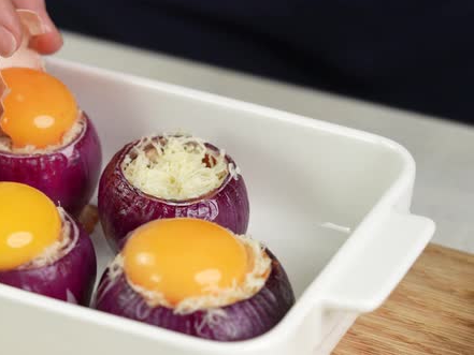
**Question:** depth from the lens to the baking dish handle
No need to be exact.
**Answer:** About 54 cm

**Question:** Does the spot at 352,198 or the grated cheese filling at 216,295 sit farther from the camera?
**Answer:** The spot at 352,198

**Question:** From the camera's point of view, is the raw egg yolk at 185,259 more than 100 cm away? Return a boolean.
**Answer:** False

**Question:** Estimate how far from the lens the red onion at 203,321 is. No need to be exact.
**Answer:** About 52 cm

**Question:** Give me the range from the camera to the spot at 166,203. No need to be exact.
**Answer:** About 58 cm

